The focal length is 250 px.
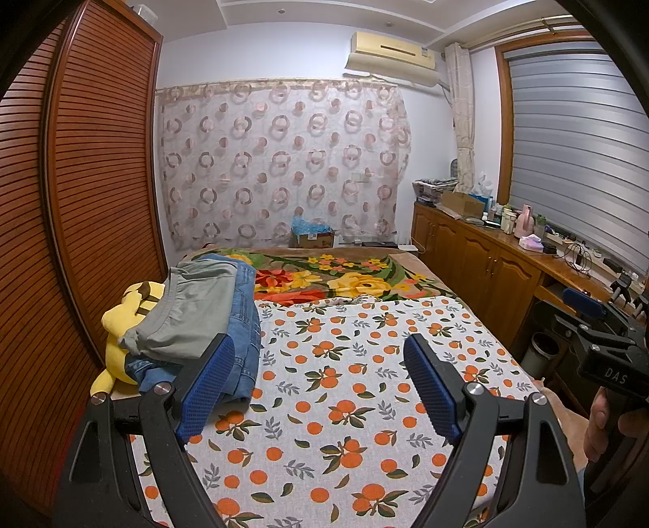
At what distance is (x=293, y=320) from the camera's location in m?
0.505

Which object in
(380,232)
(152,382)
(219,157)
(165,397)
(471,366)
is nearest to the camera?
(165,397)

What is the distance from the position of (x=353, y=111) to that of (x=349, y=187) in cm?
68.4

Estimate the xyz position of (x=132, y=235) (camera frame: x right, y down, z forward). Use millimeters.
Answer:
(-820, -178, 872)

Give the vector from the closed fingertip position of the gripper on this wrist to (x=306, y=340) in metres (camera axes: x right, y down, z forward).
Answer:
(-0.024, 0.086, 0.328)

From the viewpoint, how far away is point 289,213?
82.03 inches

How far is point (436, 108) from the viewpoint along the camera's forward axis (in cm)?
178.0

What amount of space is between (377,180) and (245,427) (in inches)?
84.09

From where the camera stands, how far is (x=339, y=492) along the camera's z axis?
0.209 metres

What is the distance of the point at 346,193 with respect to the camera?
82.04 inches

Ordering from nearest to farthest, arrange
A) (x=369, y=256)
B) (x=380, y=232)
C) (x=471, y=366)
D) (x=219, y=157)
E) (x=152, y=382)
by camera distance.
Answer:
1. (x=152, y=382)
2. (x=471, y=366)
3. (x=369, y=256)
4. (x=219, y=157)
5. (x=380, y=232)

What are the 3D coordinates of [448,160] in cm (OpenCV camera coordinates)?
(125.3, -111.6, 202.2)

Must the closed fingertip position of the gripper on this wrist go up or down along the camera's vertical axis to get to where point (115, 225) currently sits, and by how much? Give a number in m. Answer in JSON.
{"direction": "up", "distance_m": 0.233}

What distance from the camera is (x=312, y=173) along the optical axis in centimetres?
197.4

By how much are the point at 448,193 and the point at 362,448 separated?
2.009 metres

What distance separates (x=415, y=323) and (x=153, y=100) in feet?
4.824

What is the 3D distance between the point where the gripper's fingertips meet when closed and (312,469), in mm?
228

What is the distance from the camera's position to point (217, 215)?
196.6 cm

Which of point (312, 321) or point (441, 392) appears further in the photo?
point (312, 321)

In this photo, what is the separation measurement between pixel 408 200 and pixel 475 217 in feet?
2.321

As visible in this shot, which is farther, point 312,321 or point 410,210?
point 410,210

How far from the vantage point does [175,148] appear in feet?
5.414

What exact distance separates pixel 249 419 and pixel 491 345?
1.523ft

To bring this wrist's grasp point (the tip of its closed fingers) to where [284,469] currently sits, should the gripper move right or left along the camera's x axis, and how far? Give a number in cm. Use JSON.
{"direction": "left", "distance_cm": 4.2}

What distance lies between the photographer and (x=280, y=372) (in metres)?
0.388

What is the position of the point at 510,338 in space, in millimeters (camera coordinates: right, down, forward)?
(1140, 369, 1146)

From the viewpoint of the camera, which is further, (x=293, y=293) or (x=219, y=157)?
(x=219, y=157)
